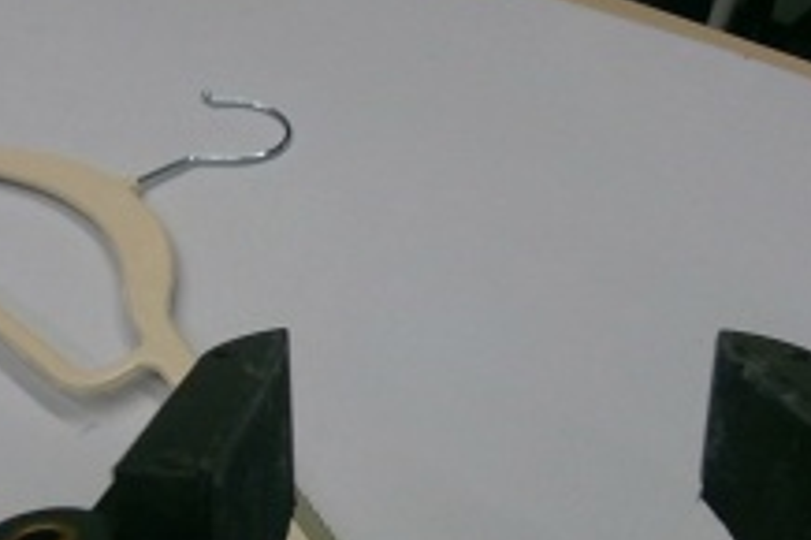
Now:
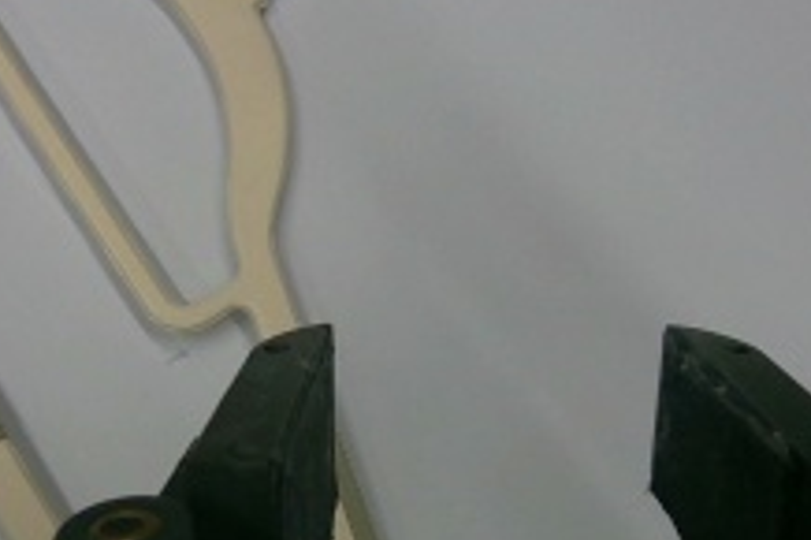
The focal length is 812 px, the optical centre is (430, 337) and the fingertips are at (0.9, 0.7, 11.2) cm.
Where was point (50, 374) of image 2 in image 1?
out of view
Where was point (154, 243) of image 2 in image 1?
[55, 342]
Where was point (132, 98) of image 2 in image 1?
[28, 255]
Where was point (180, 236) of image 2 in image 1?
[79, 337]
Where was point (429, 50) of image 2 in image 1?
[280, 203]
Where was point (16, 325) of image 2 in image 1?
out of view
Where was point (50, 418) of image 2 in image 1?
out of view
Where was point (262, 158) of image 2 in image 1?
[152, 273]
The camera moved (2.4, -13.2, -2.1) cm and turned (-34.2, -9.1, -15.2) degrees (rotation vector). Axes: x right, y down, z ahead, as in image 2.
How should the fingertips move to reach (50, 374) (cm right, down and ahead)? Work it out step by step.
Same point in image 1: out of view, so can't triangulate
Depth by eye ≈ 21.4 cm
Right of the camera = (x - centre x) * depth / focal length = (50 - 430) * 21.4 / 812 = -10.0 cm
Down from the camera = (y - centre y) * depth / focal length = (374 - 337) * 21.4 / 812 = 1.0 cm
From the fingertips = (right, down, depth) - fingertips = (-10.0, 1.0, 21.4) - (0.9, 0.7, 11.2) = (-10.9, 0.3, 10.2) cm
Between the fingers? no
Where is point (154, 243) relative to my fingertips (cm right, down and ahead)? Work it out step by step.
Same point in image 1: (55, 342)
Lens distortion: small
With the camera's turn undone = (55, 342) rotated by (34.2, 9.1, 15.2) degrees = (222, -294)
Disparity in y = -294 - 243 = -537 px
Pixels from centre = -294 - 337 = -631 px
Depth = (focal length * move down - pixels from centre * move ahead) / disparity = (812 * (-13.2) - (-631) * (-2.1)) / (-537) = (-10718.4 - 1325.1) / (-537) = -12043.5 / (-537) = 22.4 cm
Right of the camera = (x - centre x) * depth / focal length = (154 - 430) * 22.4 / 812 = -7.6 cm
Down from the camera = (y - centre y) * depth / focal length = (243 - 337) * 22.4 / 812 = -2.6 cm
From the fingertips = (right, down, depth) - fingertips = (-7.6, -2.6, 22.4) - (0.9, 0.7, 11.2) = (-8.5, -3.3, 11.2) cm
Between the fingers? no
